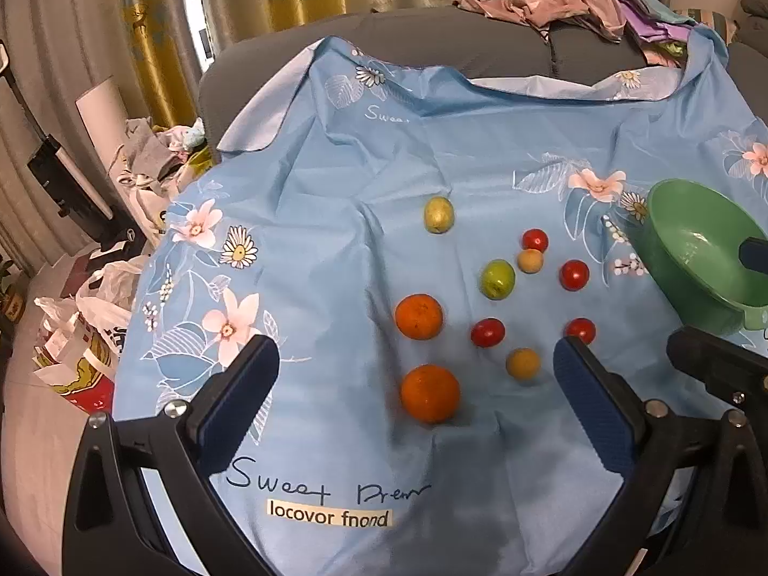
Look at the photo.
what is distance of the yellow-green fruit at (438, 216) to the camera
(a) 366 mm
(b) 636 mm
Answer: (a)
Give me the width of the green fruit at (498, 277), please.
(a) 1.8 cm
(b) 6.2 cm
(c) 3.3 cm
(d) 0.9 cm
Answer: (c)
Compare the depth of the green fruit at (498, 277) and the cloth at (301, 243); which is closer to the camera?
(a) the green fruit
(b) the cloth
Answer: (a)
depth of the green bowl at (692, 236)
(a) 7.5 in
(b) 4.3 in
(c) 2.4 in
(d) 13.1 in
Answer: (d)
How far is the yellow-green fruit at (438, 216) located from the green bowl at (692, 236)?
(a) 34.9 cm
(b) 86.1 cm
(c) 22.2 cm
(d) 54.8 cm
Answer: (a)
